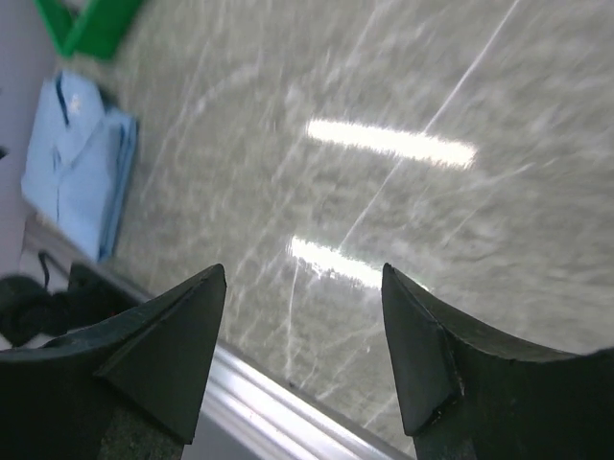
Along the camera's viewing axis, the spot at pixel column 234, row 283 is 0.44 m out.
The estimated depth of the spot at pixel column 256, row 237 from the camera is 0.42 m.
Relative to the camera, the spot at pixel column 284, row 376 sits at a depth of 0.40 m.
